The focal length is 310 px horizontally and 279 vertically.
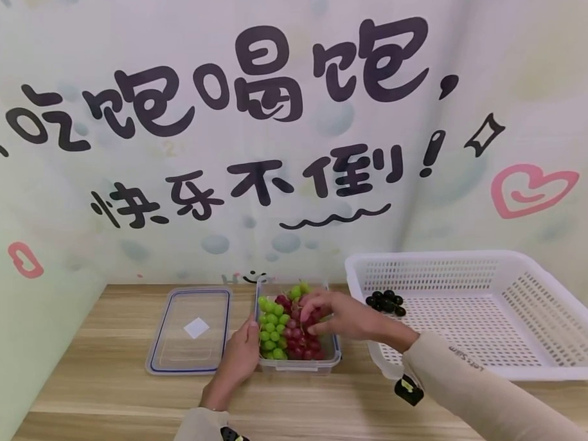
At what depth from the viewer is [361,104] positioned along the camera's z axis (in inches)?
17.72

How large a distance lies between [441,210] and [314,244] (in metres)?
0.239

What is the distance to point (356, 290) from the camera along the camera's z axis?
583 millimetres

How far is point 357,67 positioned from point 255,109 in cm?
14.6

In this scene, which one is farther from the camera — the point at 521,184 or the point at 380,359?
the point at 521,184

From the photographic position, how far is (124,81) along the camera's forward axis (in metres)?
0.389

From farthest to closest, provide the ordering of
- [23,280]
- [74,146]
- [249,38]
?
[23,280]
[74,146]
[249,38]

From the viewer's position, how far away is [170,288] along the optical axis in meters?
0.698

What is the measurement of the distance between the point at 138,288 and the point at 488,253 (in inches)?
30.21

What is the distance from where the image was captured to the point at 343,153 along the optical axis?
0.498 metres

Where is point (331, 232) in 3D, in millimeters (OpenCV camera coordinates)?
(71, 25, 609)

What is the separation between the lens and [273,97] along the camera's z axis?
0.438 m

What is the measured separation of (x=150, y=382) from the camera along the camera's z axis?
506 millimetres

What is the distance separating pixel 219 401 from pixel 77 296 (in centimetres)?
42.3

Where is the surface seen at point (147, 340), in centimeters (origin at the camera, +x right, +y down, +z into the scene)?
(-29.0, 26.3, 57.1)

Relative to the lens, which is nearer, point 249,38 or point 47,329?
point 249,38

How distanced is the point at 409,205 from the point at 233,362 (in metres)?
0.417

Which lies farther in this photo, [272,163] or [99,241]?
[99,241]

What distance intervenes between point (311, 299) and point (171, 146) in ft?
1.146

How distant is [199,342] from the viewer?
57.8 centimetres

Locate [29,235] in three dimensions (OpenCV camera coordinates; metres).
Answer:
(-0.480, 0.031, 0.498)

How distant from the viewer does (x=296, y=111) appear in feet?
1.484

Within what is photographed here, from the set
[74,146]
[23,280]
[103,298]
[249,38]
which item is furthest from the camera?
[103,298]
